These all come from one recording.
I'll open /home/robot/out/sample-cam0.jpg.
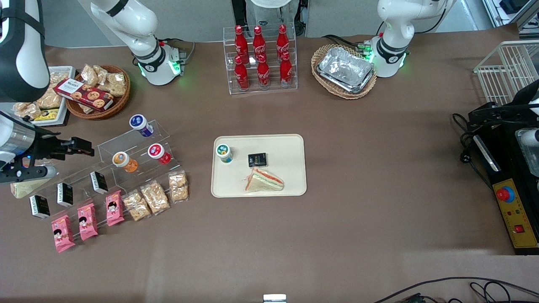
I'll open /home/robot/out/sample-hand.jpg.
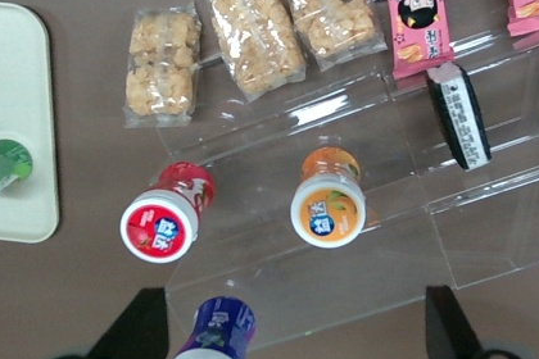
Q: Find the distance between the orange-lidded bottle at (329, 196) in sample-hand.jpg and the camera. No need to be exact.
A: 14 inches
